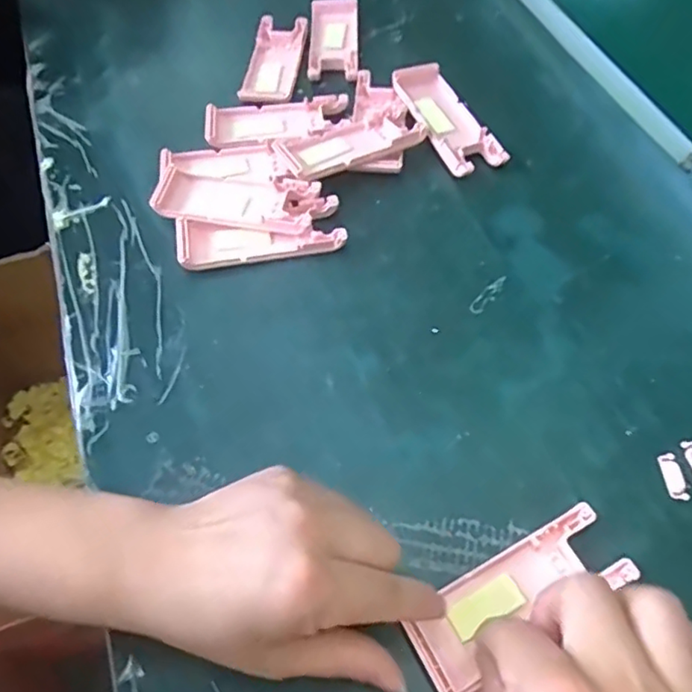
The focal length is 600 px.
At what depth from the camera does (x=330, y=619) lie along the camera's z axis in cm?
21.4

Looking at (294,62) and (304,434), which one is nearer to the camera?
(304,434)

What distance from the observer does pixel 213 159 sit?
427 mm

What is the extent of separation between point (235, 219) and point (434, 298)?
0.463 feet

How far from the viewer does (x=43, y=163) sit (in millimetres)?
436

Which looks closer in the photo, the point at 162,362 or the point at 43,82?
the point at 162,362

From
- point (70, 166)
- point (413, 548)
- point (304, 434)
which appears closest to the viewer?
point (413, 548)

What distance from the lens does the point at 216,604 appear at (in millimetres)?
214

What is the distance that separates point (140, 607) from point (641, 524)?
0.755 ft

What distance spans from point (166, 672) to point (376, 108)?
1.259 feet

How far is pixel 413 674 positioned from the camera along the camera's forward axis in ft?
0.84

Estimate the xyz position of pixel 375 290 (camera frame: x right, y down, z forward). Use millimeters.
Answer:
(19, -34, 370)

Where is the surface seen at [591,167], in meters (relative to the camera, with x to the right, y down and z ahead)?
(0.169, -0.123, 0.410)

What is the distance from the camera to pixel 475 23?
0.50 m

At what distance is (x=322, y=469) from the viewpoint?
31.3 cm

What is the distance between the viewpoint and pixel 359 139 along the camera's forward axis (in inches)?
16.71

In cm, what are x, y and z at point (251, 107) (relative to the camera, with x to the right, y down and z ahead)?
(-7.2, -18.2, 45.5)

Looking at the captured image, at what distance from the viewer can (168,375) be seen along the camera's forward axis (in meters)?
0.34

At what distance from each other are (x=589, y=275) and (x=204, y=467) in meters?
0.26

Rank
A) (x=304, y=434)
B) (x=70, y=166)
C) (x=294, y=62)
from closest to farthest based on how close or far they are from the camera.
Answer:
(x=304, y=434)
(x=70, y=166)
(x=294, y=62)

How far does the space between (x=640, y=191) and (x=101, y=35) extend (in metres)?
0.45

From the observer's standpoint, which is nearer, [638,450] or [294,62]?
[638,450]

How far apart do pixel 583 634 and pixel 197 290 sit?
0.905 ft
